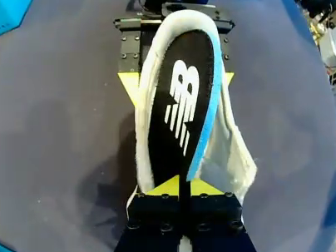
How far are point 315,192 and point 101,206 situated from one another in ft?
1.11

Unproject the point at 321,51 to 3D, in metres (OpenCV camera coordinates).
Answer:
(1.654, -0.777, 1.230)

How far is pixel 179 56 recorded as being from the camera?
0.11 metres

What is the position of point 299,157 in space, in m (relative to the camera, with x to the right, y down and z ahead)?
(0.204, 0.056, 0.220)

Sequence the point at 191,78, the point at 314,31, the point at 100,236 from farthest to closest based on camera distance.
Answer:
the point at 314,31
the point at 100,236
the point at 191,78

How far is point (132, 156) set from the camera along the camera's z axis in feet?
0.66

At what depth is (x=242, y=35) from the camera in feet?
0.79

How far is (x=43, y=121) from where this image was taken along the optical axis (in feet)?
0.63

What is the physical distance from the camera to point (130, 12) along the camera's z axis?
8.97 inches

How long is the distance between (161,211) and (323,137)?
32.7 cm

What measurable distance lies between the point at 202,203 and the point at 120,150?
136mm

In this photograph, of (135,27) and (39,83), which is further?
(39,83)

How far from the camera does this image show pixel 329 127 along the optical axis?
9.30 inches

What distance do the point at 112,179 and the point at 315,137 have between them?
32.6 cm

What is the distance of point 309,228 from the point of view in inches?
7.97

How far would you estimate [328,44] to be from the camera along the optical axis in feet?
3.62

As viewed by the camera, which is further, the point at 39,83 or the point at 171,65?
the point at 39,83
